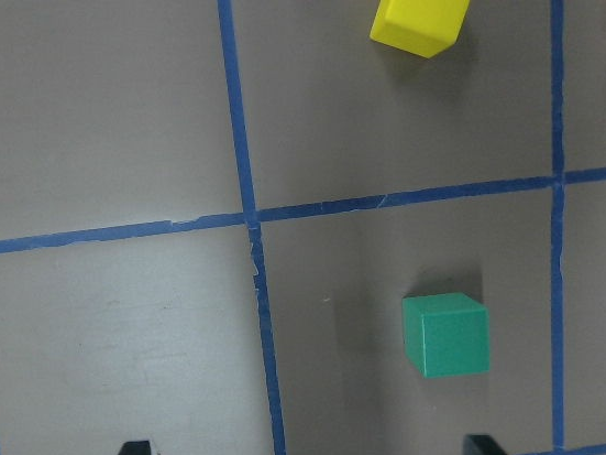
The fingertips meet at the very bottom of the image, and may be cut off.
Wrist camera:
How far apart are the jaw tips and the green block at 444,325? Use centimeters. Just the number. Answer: 24.0
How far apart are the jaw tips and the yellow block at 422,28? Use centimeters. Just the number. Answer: 28.7
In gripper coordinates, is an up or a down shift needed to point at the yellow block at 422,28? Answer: up
